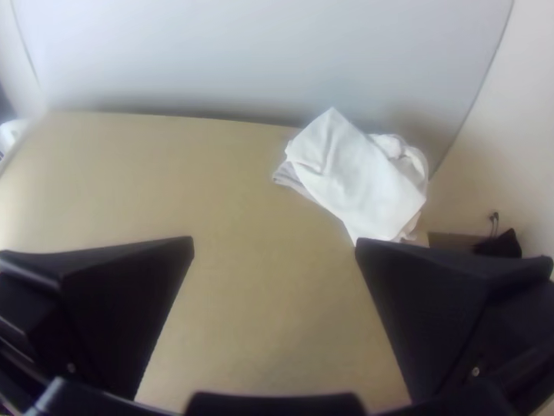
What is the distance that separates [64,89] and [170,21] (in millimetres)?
725

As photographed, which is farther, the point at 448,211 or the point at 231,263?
the point at 448,211

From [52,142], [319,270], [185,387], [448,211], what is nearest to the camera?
[185,387]

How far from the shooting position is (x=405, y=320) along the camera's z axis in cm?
7.2

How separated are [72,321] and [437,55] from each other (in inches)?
32.35

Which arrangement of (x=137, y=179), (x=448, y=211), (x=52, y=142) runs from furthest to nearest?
(x=448, y=211)
(x=52, y=142)
(x=137, y=179)

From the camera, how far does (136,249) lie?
0.073 m

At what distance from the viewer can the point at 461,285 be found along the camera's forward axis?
0.049 metres

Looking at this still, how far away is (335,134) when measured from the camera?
492 millimetres

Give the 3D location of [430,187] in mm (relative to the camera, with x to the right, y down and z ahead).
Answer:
(661, -71, 1002)

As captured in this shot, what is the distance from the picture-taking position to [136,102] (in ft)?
2.825

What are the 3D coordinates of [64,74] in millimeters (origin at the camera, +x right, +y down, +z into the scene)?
(-934, -542, 755)

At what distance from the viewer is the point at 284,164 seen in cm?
52.4

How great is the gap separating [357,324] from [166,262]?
0.376 metres

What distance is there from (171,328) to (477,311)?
41.8 centimetres

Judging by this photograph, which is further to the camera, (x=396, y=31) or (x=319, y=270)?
(x=396, y=31)

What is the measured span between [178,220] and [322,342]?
1.073ft

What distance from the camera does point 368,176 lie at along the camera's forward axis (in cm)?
44.5

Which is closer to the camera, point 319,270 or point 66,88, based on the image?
point 319,270

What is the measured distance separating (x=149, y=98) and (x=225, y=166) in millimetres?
564

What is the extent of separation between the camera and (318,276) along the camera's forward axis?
424mm

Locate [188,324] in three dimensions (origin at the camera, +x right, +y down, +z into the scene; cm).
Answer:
(-13.6, 18.6, 37.0)

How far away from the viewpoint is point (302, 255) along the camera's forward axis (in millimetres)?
444
